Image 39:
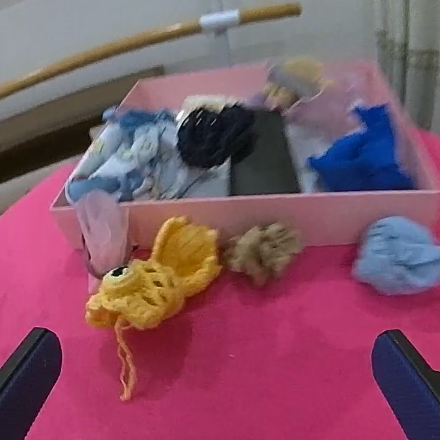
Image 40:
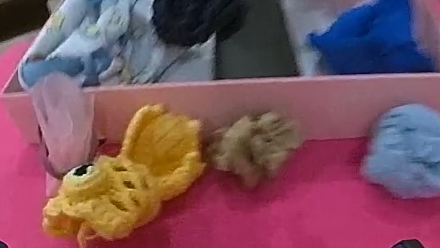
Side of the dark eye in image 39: left.
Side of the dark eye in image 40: left.
